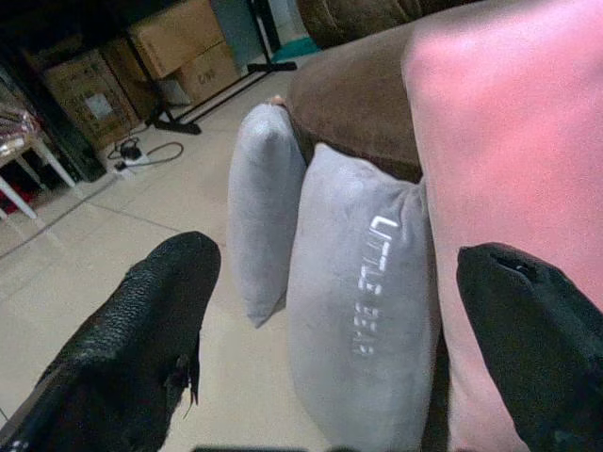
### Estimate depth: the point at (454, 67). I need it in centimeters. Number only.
25.6

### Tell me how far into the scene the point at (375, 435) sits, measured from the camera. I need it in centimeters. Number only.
48.4

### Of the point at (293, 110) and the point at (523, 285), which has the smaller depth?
point at (523, 285)

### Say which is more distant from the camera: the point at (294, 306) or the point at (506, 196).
point at (294, 306)

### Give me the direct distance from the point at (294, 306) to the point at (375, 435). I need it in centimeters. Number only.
19.1

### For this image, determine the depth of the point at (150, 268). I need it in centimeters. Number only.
7.5

